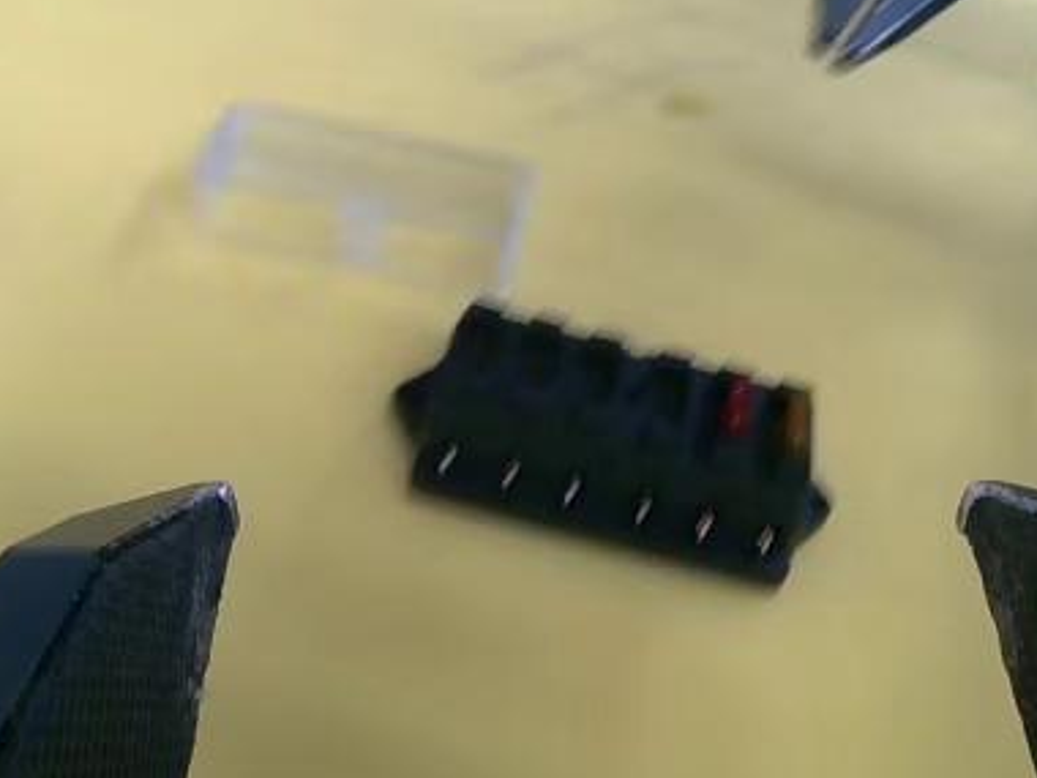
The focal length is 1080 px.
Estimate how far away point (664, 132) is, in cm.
37.1
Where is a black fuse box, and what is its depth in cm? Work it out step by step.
Pixel: (659, 451)
Opposite edges: (590, 534), (638, 355)
Apparent size = √((638 - 590)² + (534 - 355)²) = 185 px
True size ≈ 4.3 cm
Distance = focal length × true size / apparent size = 1080 × 4.3 / 185 = 25.1 cm
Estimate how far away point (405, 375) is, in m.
0.282
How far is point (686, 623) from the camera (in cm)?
24.5
